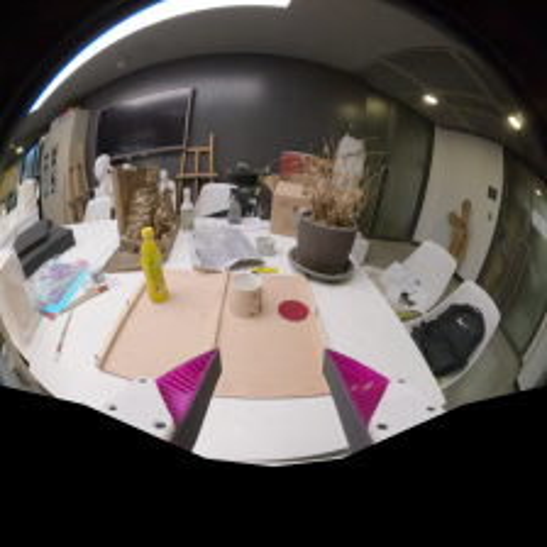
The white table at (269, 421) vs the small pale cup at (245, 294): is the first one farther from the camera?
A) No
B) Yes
A) No
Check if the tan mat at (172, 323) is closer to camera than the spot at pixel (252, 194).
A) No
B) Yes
B) Yes
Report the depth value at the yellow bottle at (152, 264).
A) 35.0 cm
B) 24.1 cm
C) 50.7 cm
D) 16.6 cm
C) 50.7 cm
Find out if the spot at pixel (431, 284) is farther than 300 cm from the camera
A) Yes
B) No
B) No
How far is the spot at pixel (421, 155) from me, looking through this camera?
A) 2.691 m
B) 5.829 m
A) 2.691 m
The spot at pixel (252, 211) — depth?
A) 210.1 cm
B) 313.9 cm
A) 210.1 cm
